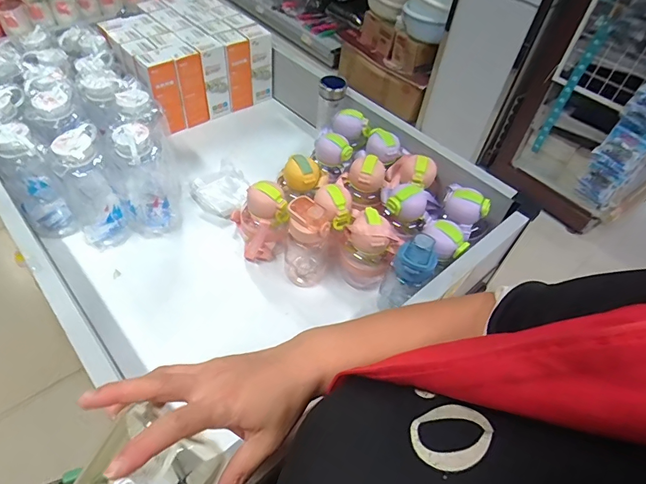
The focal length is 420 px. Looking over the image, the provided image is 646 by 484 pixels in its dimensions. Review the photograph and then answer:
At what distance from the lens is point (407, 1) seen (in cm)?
252.1

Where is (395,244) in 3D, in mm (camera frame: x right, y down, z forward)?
(136, 6, 812)

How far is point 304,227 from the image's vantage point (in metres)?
0.75

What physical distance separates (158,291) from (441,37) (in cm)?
234.4

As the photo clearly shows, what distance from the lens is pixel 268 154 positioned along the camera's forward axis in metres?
1.18

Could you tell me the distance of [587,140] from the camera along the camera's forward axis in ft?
7.10

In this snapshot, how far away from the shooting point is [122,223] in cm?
89.8

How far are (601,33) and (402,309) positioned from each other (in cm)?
219.1

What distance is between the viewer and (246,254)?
2.930 ft

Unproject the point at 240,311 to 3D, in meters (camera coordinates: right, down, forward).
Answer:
(-0.164, 0.137, 0.831)

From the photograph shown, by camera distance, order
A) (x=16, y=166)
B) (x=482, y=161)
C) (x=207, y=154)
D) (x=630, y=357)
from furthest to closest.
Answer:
(x=482, y=161) → (x=207, y=154) → (x=16, y=166) → (x=630, y=357)

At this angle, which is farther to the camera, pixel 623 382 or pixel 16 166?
pixel 16 166

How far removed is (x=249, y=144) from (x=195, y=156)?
15.3cm

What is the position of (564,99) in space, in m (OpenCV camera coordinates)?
(1.148, -0.678, 2.069)

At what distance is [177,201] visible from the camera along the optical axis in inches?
38.75

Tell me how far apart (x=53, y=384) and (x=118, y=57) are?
40.91 inches

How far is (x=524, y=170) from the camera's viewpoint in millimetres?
2353

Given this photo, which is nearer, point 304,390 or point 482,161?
point 304,390

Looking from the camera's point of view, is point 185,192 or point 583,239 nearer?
point 185,192

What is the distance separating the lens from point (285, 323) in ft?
2.67

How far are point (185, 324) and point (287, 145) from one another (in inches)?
24.00

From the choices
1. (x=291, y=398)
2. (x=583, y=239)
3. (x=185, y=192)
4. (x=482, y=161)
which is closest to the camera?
(x=291, y=398)

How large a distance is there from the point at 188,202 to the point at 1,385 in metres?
0.94
